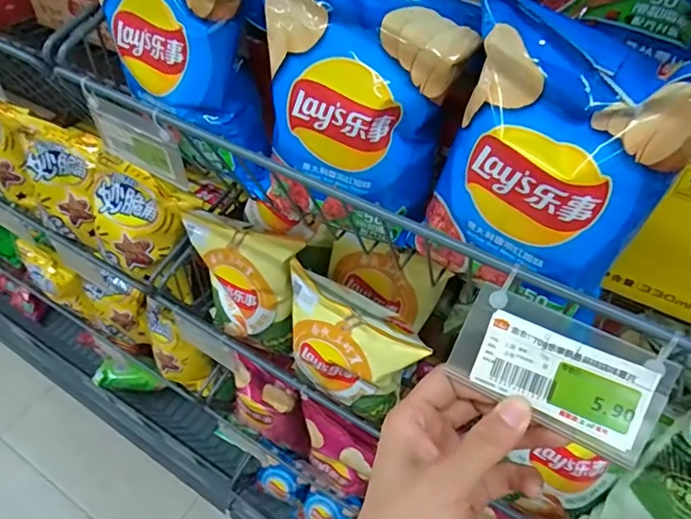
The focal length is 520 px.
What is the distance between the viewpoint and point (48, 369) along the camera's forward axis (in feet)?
4.61

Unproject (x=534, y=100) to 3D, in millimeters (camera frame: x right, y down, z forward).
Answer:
(106, -89, 289)

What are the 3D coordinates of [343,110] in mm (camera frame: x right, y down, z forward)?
(-1, -97, 337)

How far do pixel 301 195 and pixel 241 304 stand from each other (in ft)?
0.82

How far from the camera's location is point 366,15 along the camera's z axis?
322 mm

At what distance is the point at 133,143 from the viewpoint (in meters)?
0.42

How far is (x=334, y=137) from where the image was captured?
0.35 meters

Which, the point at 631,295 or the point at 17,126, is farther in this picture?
the point at 17,126

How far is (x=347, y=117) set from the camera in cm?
33.8

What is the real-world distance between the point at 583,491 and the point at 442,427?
29.6 cm

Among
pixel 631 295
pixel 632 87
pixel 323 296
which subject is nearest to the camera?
pixel 632 87

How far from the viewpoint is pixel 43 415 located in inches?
59.43

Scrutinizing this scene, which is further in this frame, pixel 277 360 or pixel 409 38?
pixel 277 360

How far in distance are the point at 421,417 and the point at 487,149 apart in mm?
156

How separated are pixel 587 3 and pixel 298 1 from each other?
0.19 meters

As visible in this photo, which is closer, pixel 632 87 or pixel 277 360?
pixel 632 87

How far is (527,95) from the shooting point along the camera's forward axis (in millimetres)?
288

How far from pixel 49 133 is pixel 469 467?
70.5cm

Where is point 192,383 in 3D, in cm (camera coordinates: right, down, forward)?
(-26.3, 21.4, 89.0)

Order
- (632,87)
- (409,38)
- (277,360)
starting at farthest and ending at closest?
1. (277,360)
2. (409,38)
3. (632,87)

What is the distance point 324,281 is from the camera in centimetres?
54.4

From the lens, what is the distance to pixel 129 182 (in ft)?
2.11

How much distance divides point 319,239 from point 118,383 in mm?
826
